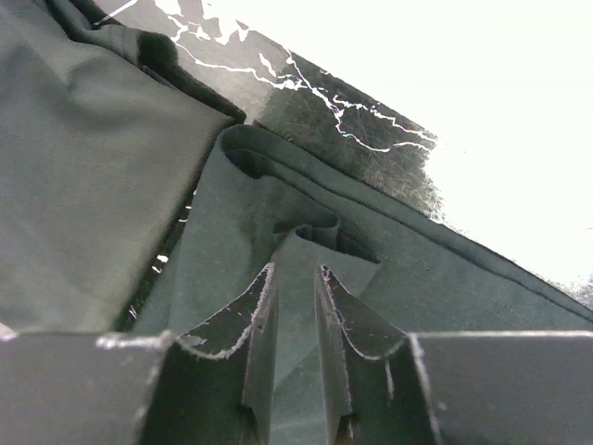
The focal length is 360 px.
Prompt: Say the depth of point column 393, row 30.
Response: 15.8 centimeters

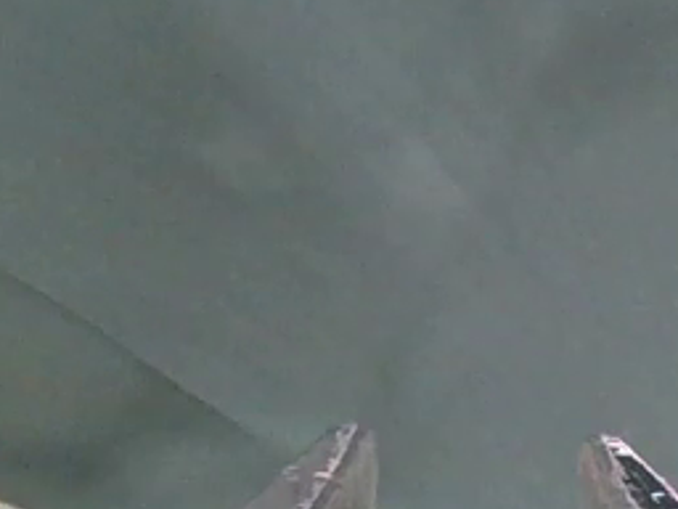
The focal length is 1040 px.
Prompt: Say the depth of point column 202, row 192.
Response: 28.5 centimeters

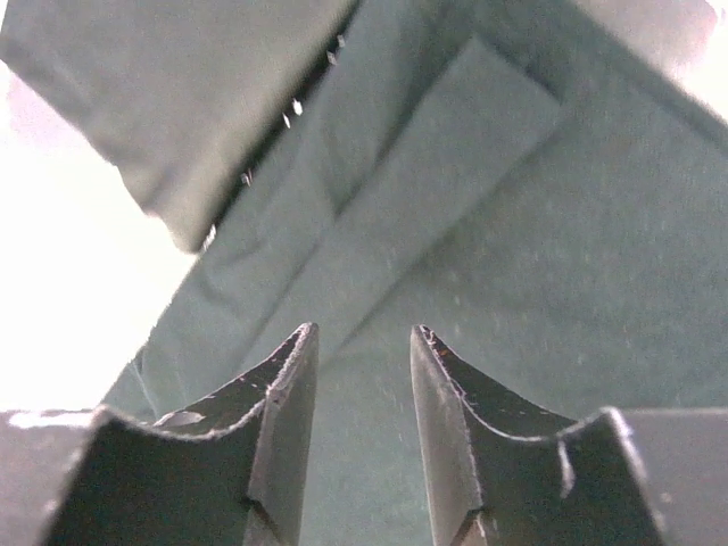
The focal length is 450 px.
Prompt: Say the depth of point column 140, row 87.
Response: 25.8 centimeters

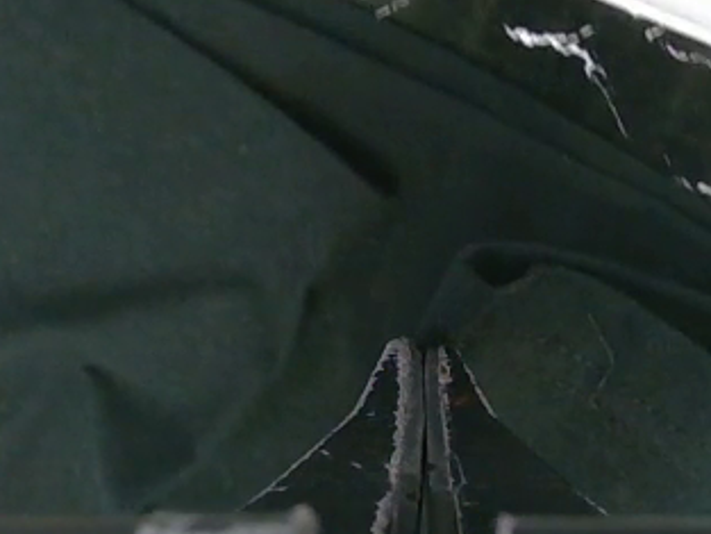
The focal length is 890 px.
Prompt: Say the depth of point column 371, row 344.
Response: 19.9 centimeters

